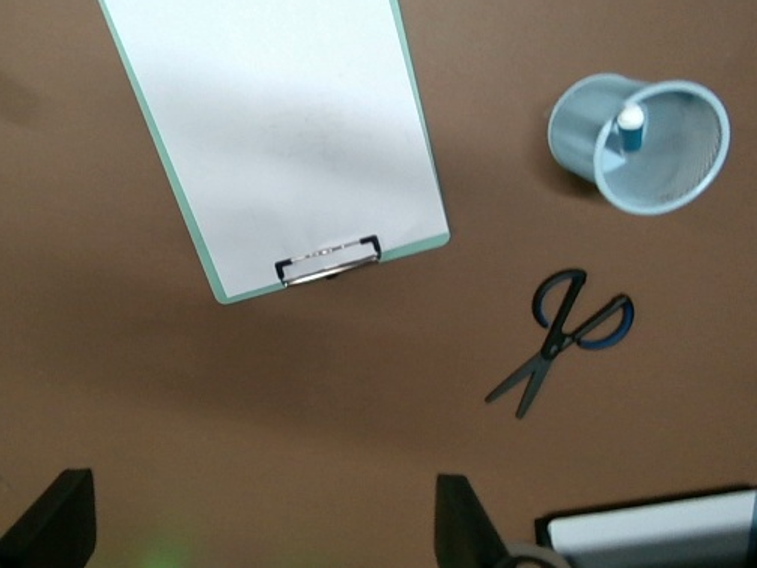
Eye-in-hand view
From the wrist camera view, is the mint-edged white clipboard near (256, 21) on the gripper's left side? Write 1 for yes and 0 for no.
1
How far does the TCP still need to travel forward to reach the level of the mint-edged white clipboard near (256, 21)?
Around 31.9 centimeters to go.
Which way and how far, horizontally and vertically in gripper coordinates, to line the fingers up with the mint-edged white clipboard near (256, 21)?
Move 2.7 centimeters to the left and 22.4 centimeters up.
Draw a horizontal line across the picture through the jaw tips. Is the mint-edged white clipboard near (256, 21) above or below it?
In the picture, the mint-edged white clipboard near (256, 21) is above the jaw tips.
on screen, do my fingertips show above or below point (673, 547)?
In the camera image, the fingertips are above point (673, 547).
